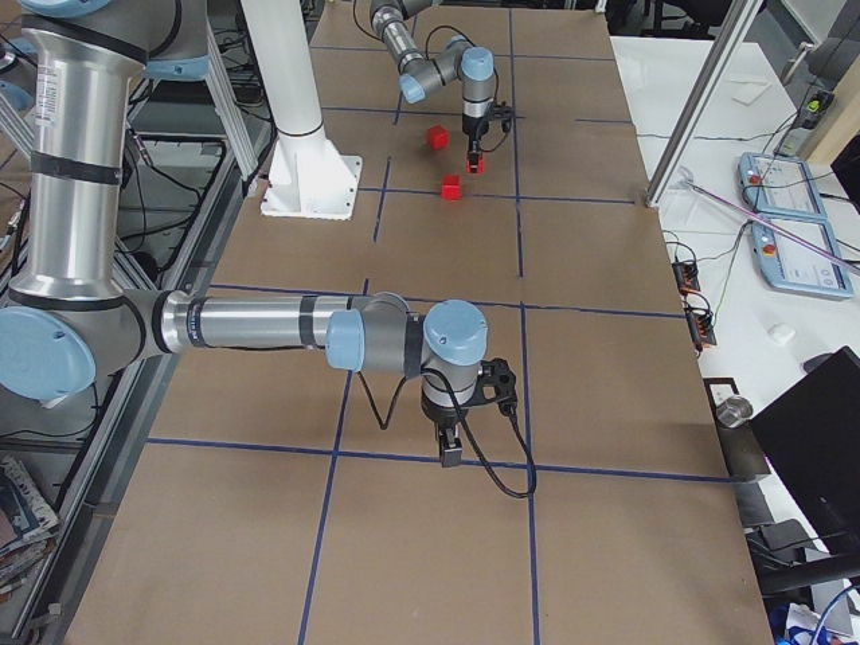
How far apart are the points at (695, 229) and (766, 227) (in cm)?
19.4
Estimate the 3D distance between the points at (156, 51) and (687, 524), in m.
1.15
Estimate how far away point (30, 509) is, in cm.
155.3
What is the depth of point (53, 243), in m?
0.56
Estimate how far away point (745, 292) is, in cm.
139.8
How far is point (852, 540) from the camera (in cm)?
84.2
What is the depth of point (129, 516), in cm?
95.4
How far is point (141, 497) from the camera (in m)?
0.97
